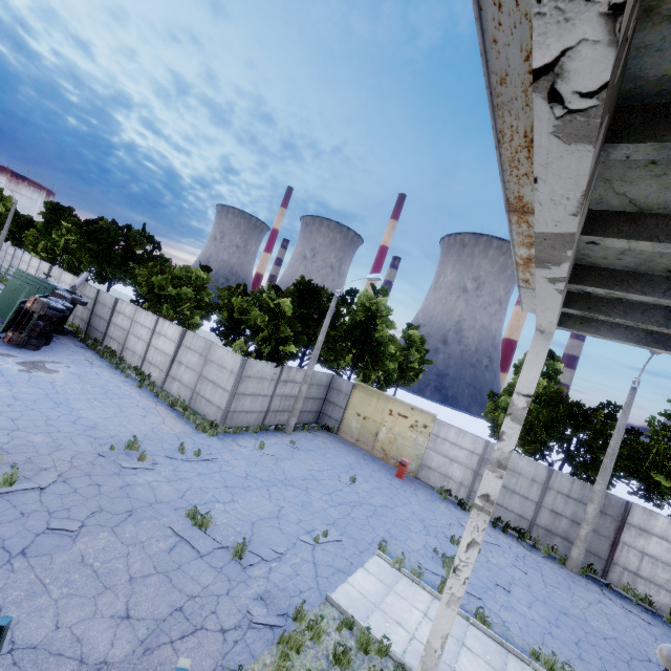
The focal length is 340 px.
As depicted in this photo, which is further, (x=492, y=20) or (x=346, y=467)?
(x=346, y=467)

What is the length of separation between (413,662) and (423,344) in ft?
103

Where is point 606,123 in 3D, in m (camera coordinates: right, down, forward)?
(1.66, -1.30, 2.06)

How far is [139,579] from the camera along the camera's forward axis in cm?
707

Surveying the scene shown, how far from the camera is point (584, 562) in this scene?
1530 centimetres

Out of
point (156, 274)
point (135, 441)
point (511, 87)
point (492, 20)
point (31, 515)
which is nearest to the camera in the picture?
point (492, 20)

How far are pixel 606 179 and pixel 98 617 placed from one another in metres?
9.80

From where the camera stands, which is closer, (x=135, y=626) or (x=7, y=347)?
(x=135, y=626)

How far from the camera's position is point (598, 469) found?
18344 mm

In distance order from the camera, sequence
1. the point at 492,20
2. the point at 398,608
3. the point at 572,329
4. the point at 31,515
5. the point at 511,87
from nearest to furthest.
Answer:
the point at 492,20 → the point at 511,87 → the point at 572,329 → the point at 31,515 → the point at 398,608

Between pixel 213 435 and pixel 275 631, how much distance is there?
9.63 metres

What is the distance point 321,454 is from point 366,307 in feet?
43.6

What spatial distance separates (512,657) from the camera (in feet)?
28.0

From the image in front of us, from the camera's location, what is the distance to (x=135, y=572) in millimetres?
7176

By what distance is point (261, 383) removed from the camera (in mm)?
18172

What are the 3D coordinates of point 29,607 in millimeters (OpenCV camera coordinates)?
(-5284, 4704, 5801)

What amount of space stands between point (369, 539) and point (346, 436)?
10888 mm

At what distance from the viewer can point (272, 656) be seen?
6.43 m

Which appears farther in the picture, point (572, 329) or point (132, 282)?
point (132, 282)

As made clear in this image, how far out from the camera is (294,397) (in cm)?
2094

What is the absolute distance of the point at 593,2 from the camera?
1223 millimetres

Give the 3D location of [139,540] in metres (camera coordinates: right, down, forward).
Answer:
(-4.71, 4.94, 8.08)

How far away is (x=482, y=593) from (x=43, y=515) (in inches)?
497
